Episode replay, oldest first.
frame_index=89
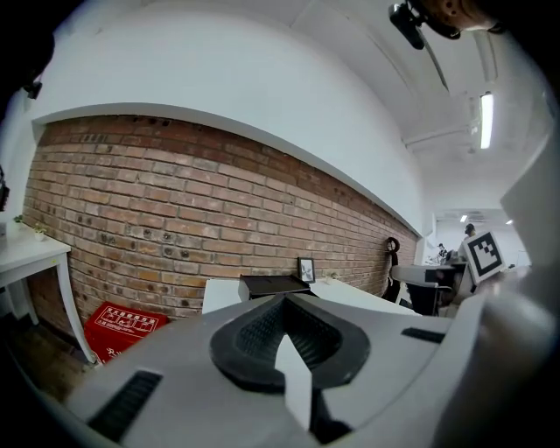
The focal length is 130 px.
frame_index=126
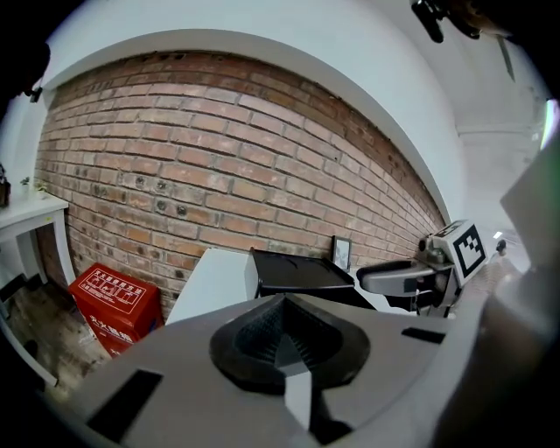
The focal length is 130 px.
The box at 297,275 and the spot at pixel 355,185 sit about 0.472 metres from each other.
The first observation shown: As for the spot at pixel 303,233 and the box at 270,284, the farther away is the spot at pixel 303,233.
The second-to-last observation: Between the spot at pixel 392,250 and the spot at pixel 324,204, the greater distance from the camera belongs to the spot at pixel 392,250.
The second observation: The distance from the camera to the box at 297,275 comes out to 0.269 metres.
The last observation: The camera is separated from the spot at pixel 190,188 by 0.357 metres.
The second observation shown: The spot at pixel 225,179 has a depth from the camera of 0.381 metres.
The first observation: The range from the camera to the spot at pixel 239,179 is 0.596 metres.
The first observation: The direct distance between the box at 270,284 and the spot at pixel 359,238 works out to 0.906 metres.
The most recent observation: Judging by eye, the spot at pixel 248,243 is 0.447 metres from the camera.
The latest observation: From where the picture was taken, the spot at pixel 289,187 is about 0.443 metres away.
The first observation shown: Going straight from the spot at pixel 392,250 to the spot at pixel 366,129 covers 1.240 metres.
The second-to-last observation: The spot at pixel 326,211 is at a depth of 0.845 metres.
